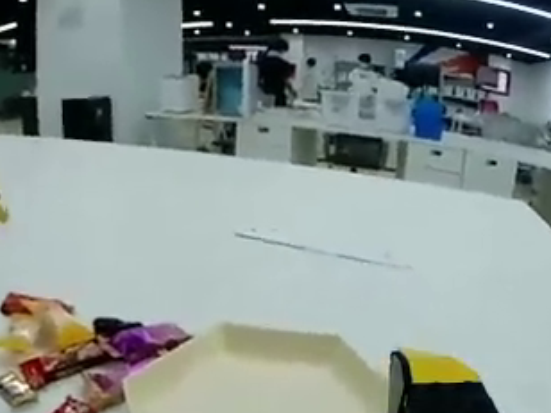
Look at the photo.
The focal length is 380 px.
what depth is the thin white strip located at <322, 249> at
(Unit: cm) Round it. It's about 61 cm away.
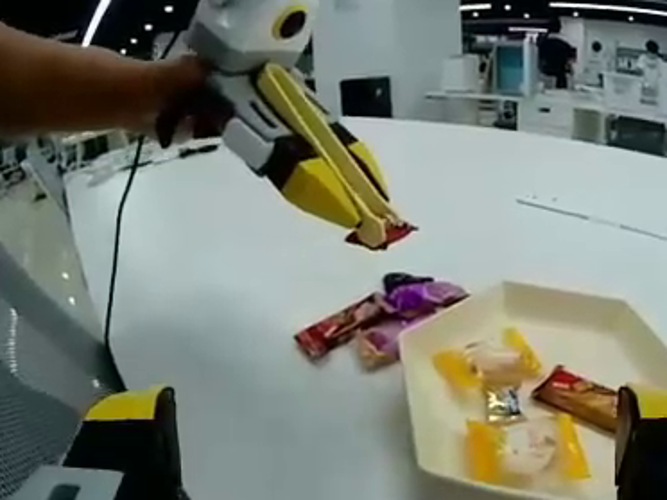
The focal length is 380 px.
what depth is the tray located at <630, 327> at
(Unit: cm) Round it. It's about 23 cm away.
